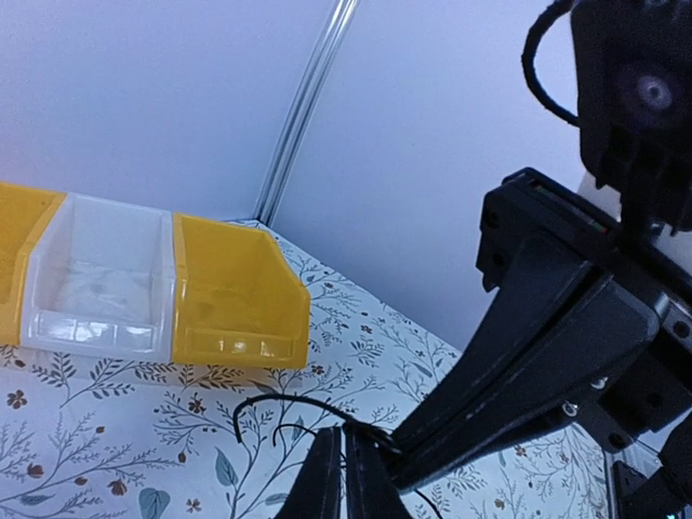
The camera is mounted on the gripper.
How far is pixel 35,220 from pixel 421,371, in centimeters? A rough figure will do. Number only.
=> 48
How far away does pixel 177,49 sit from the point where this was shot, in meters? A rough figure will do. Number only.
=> 0.41
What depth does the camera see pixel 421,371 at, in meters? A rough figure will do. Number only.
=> 0.43
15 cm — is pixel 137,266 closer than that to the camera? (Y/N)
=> N
